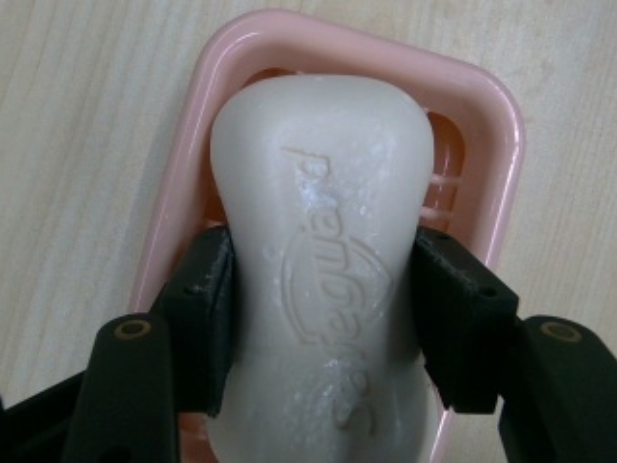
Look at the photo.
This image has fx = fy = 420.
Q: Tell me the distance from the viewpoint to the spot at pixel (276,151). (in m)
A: 0.080 metres.
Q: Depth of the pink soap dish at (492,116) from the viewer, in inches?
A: 4.3 inches.
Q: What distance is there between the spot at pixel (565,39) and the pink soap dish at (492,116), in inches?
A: 2.4 inches.
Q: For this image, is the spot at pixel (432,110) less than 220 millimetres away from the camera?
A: Yes.
